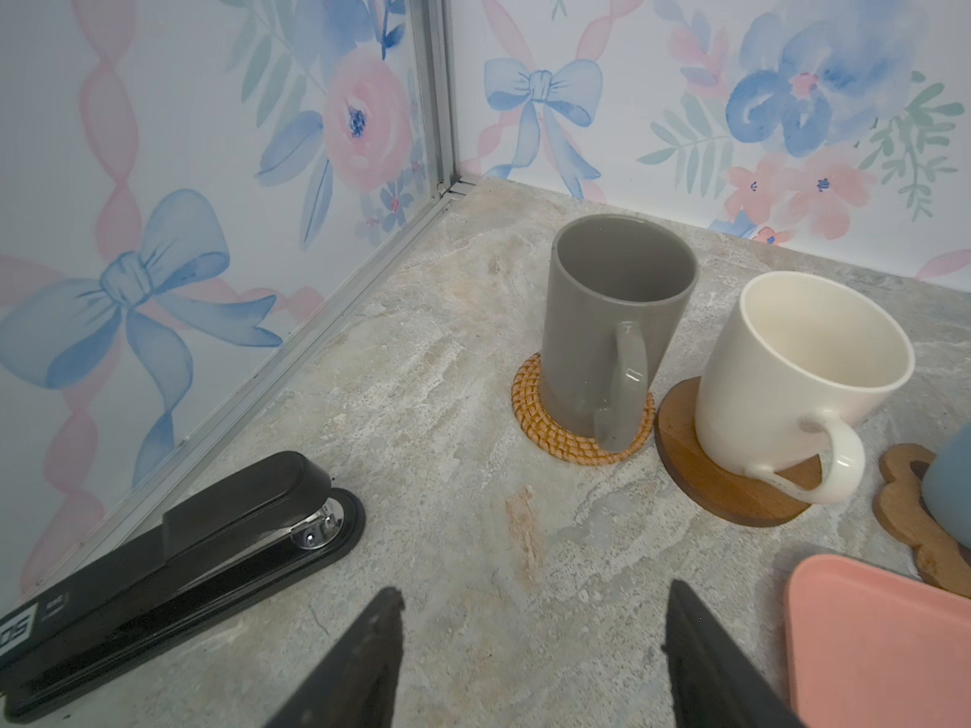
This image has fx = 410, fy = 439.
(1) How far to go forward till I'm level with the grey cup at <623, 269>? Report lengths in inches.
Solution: Around 7.5 inches forward.
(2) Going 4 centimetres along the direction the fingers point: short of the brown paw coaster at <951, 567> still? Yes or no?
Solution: Yes
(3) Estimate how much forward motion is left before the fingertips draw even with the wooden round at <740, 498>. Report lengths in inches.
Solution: Something like 5.0 inches.
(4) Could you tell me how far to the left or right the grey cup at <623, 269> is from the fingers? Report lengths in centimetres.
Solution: Around 5.9 centimetres to the right.
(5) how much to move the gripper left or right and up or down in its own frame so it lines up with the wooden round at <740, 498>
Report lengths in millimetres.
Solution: The alignment correction needed for the wooden round at <740, 498> in the gripper's own frame is 130 millimetres to the right and 91 millimetres down.
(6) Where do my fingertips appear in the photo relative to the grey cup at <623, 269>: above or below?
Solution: In the photo, the fingertips are below the grey cup at <623, 269>.
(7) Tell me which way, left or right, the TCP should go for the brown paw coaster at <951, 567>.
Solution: Looks like right.
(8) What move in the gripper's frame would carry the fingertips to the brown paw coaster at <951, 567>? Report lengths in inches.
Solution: It's 9.7 inches to the right, 4.5 inches down and 3.9 inches forward.
